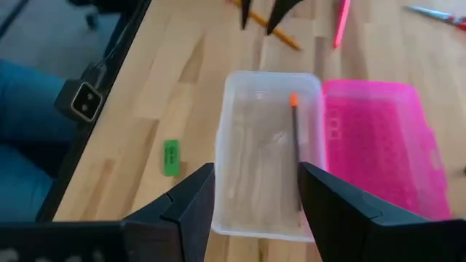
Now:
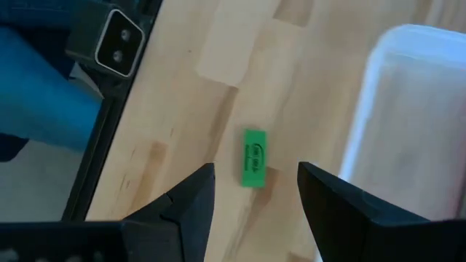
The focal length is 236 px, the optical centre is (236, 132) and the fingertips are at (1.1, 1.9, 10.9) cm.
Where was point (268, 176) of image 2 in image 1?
[180, 166]
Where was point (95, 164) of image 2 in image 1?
[64, 180]
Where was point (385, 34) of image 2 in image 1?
[227, 78]
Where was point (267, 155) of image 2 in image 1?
[179, 154]
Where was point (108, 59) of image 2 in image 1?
[79, 108]
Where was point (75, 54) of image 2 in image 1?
[59, 106]
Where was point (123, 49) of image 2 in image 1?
[88, 104]
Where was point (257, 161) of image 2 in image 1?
[172, 157]
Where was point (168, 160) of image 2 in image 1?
[116, 168]
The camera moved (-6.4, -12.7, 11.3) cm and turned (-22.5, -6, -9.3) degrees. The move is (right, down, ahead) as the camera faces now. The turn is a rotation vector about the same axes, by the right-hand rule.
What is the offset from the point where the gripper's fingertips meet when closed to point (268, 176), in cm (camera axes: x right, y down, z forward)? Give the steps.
Same point in image 1: (180, 166)
Lens distortion: small
With the camera's turn undone = (180, 166) rotated by (22.5, 6, 9.3) degrees = (207, 65)
Disparity in y = 65 - 176 = -111 px
Pixels from centre = 65 - 132 = -67 px
Depth = (focal length * move down - pixels from centre * move ahead) / disparity = (236 * (-12.7) - (-67) * 11.3) / (-111) = (-2997.2 - (-757.1)) / (-111) = -2240.1 / (-111) = 20.2 cm
Right of the camera = (x - centre x) * depth / focal length = (268 - 236) * 20.2 / 236 = 2.7 cm
Down from the camera = (y - centre y) * depth / focal length = (176 - 132) * 20.2 / 236 = 3.8 cm
From the fingertips = (right, down, depth) - fingertips = (2.7, 3.8, 20.2) - (1.1, 1.9, 10.9) = (1.6, 1.9, 9.3) cm
Is that point where the fingertips would close? no
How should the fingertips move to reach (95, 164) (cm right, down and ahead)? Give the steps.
Same point in image 1: (64, 180)
Lens distortion: small
With the camera's turn undone = (64, 180) rotated by (22.5, 6, 9.3) degrees = (99, 61)
Disparity in y = 61 - 164 = -103 px
Pixels from centre = 61 - 132 = -71 px
Depth = (focal length * move down - pixels from centre * move ahead) / disparity = (236 * (-12.7) - (-71) * 11.3) / (-103) = (-2997.2 - (-802.3)) / (-103) = -2194.9 / (-103) = 21.3 cm
Right of the camera ~ -12.8 cm
Down from the camera ~ 3.0 cm
From the fingertips = (right, down, depth) - fingertips = (-12.8, 3.0, 21.3) - (1.1, 1.9, 10.9) = (-13.9, 1.1, 10.4) cm
Is that point where the fingertips would close? no
